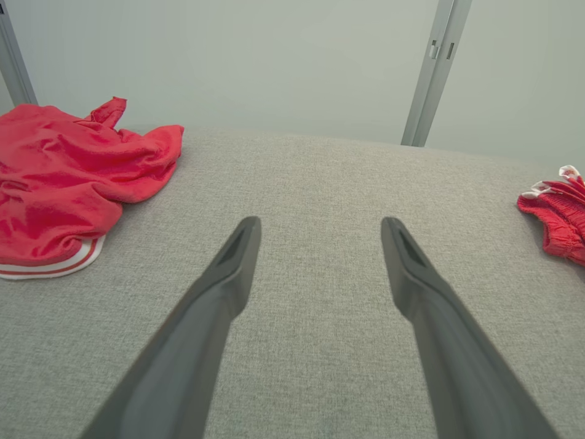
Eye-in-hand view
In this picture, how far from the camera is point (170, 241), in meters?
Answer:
0.245
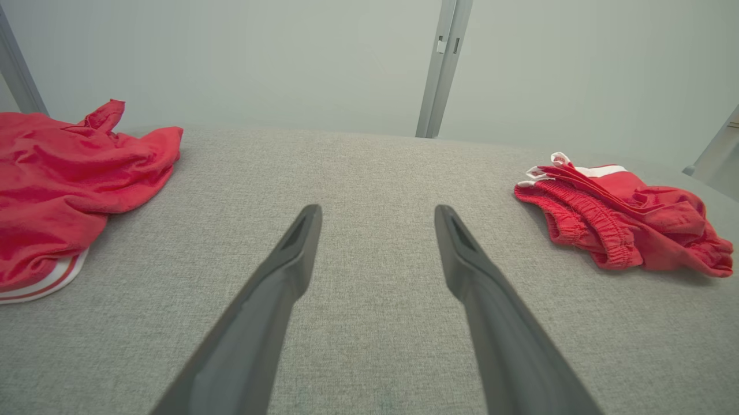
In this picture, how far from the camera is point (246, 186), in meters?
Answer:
0.282
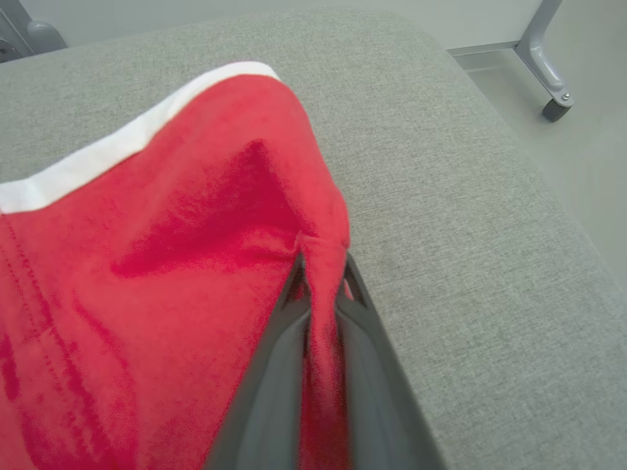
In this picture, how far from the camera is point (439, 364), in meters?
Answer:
0.162
